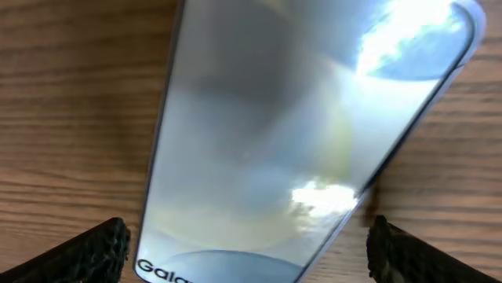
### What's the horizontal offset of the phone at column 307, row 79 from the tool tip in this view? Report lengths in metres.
Close to 0.019 m right.

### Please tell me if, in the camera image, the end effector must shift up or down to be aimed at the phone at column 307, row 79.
Up.

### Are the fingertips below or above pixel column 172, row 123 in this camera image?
The fingertips appear below pixel column 172, row 123 in the camera image.

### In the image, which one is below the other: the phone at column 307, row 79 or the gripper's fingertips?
In the image, the gripper's fingertips are below the phone at column 307, row 79.

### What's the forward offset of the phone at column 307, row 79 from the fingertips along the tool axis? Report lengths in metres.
I'd say 0.012 m.

